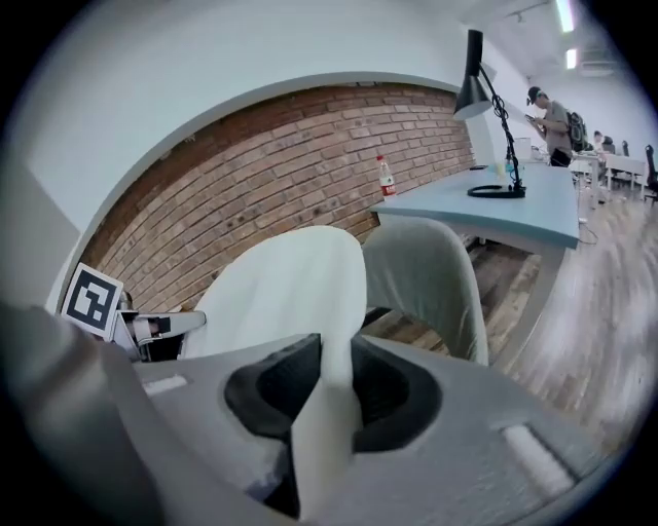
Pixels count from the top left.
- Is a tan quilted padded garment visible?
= No
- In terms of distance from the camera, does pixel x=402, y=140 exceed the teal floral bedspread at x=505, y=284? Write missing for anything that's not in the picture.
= missing
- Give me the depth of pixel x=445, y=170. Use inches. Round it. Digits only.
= 35
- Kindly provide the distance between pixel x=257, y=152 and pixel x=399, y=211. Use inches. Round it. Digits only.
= 26
